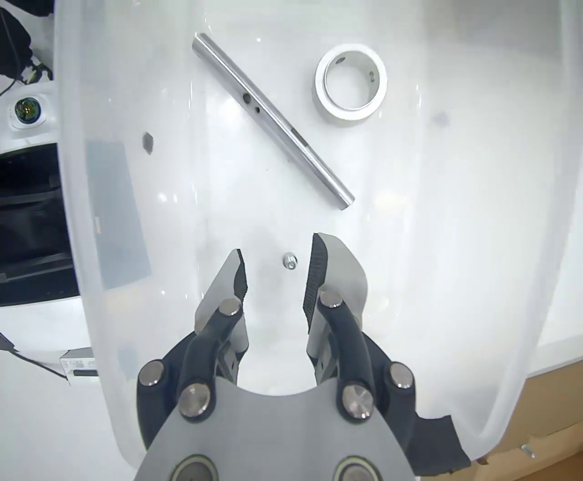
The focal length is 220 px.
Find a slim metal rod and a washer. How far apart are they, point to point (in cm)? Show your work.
Slim metal rod: at (246, 92), depth ≈ 16.0 cm
Washer: at (359, 55), depth ≈ 15.1 cm
Gap in the image plane ≈ 8.7 cm
Depth gap = 16.0 − 15.1 = 0.9 cm
Straight-line distance = √(gap in the image plane² + depth gap²) = √(8.7² + 0.9²) = 8.7 cm
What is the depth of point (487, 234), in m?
0.194
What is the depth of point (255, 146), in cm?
17.3
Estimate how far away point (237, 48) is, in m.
0.156
